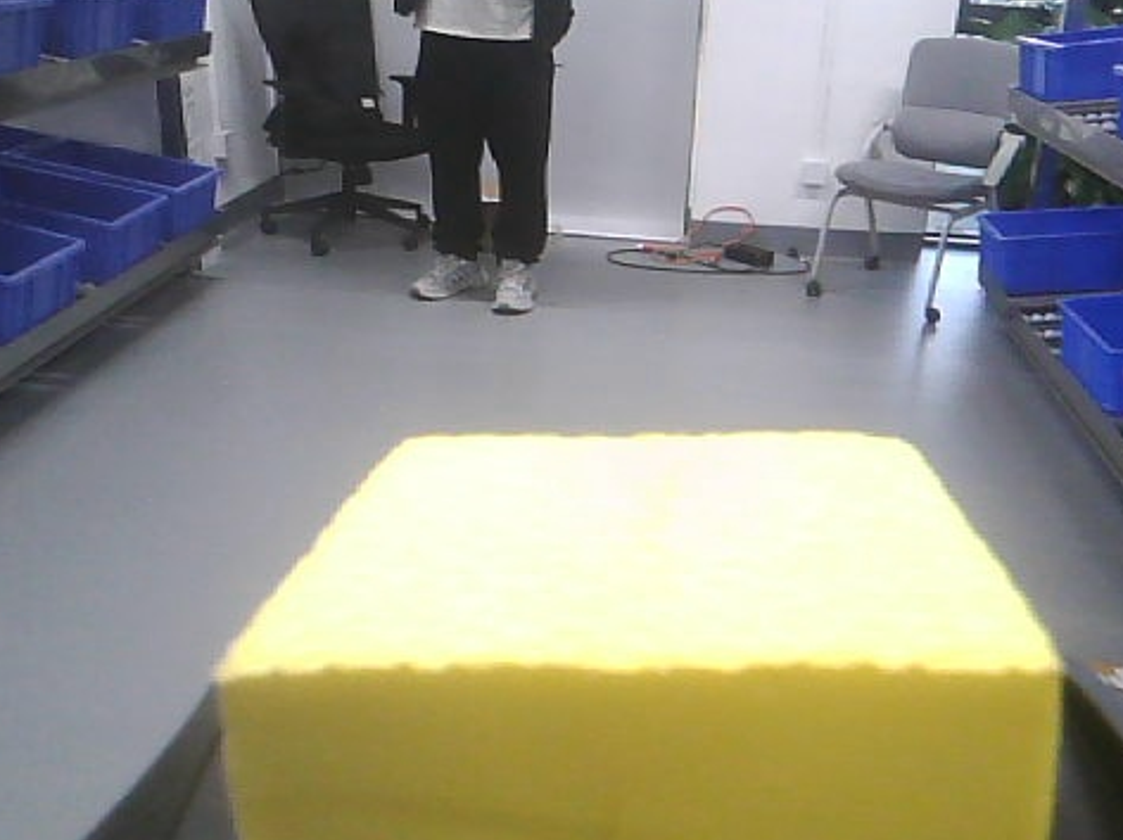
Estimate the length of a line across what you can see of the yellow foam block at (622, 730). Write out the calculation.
Actual span: about 5.3 cm
Endpoints: (226, 730), (1060, 730)
Span in the image = 1060 - 226 = 834 px
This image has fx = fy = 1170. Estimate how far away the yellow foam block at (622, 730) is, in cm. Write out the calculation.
Distance = focal length * actual span / span in the image = 1170 * 5.3 / 834 = 7.4 cm
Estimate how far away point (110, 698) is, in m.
1.73
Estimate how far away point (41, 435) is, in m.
2.54
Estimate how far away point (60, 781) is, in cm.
156.9
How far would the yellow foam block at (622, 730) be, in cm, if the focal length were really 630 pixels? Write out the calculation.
Distance = focal length * actual span / span in the image = 630 * 5.3 / 834 = 4.0 cm
